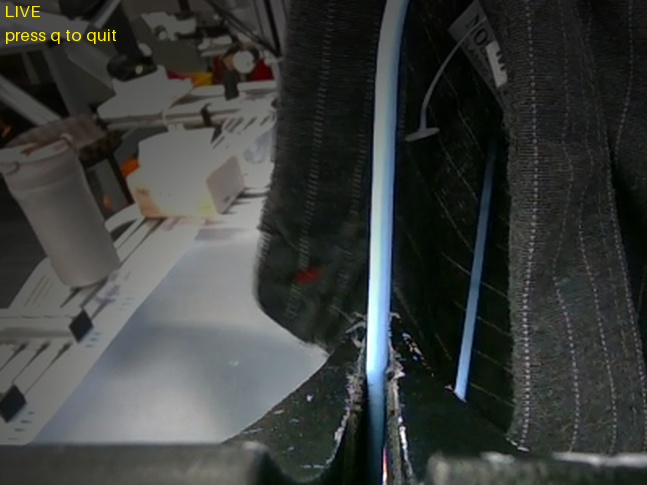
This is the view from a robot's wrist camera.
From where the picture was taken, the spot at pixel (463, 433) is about 8.3 cm away.
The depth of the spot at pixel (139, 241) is 93.1 cm.
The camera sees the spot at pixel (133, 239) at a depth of 94.1 cm.
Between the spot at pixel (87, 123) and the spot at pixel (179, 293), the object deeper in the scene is the spot at pixel (87, 123).
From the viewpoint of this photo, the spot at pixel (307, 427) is 8.7 cm away.
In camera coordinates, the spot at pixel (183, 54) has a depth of 149.6 cm.
